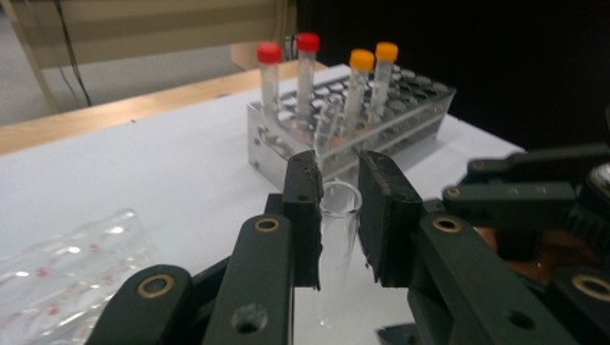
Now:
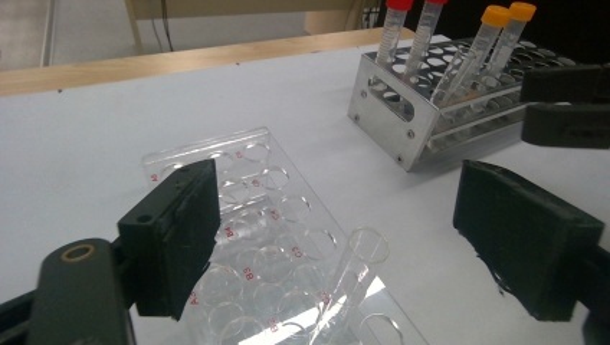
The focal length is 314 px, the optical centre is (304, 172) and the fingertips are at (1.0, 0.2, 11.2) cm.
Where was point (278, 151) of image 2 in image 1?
[140, 234]
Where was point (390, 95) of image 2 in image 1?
[281, 141]
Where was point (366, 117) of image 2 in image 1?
[263, 163]
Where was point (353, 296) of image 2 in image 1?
out of view
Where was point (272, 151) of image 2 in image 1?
[135, 235]
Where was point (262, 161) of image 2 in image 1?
[120, 251]
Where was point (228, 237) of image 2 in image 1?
out of view
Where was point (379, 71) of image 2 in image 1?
[264, 121]
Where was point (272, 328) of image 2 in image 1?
out of view
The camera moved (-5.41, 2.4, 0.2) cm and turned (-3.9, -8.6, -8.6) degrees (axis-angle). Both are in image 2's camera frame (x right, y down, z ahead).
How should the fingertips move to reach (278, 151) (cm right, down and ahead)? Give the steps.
Match in image 1: (140, 234)
Lens distortion: small
Without the rotation = (140, 234) rotated by (3.9, 8.6, 8.6) degrees = (192, 189)
Shift in x = 192 - 278 = -86 px
Pixels from centre = 192 - 304 = -112 px
Depth = (focal length × move right - pixels from centre × move ahead) / shift = (314 × (-5.41) - (-112) × 0.2) / (-86) = (-1698.74 - (-22.4)) / (-86) = -1676.34 / (-86) = 19.5 cm
Right of the camera = (x - centre x) × depth / focal length = (278 - 304) × 19.5 / 314 = -1.6 cm
Down from the camera = (y - centre y) × depth / focal length = (151 - 172) × 19.5 / 314 = -1.3 cm
Offset = (right, down, depth) - fingertips = (-1.6, -1.3, 19.5) - (1.0, 0.2, 11.2) = (-2.6, -1.5, 8.3) cm
Would the fingertips close on that exact spot? no
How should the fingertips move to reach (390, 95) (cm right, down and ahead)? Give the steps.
Match in image 1: (281, 141)
Lens distortion: small
Without the rotation = (281, 141) rotated by (3.9, 8.6, 8.6) degrees = (335, 120)
Shift in x = 335 - 390 = -55 px
Pixels from centre = 335 - 304 = 31 px
Depth = (focal length × move right - pixels from centre × move ahead) / shift = (314 × (-5.41) - 31 × 0.2) / (-55) = (-1698.74 - 6.2) / (-55) = -1704.94 / (-55) = 31.0 cm
Right of the camera = (x - centre x) × depth / focal length = (390 - 304) × 31.0 / 314 = 8.5 cm
Down from the camera = (y - centre y) × depth / focal length = (95 - 172) × 31.0 / 314 = -7.6 cm
Offset = (right, down, depth) - fingertips = (8.5, -7.6, 31.0) - (1.0, 0.2, 11.2) = (7.5, -7.8, 19.8) cm
Would the fingertips close on that exact spot? no
